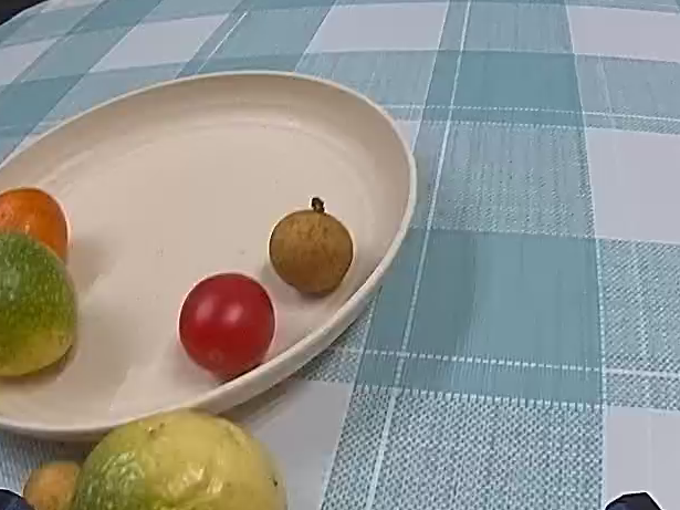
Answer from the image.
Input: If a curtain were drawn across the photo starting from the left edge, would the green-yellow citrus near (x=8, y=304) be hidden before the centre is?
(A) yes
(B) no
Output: A
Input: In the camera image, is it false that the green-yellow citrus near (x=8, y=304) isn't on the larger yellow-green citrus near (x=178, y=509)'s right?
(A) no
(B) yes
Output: A
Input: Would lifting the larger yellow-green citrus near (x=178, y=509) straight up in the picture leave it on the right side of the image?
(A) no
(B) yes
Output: A
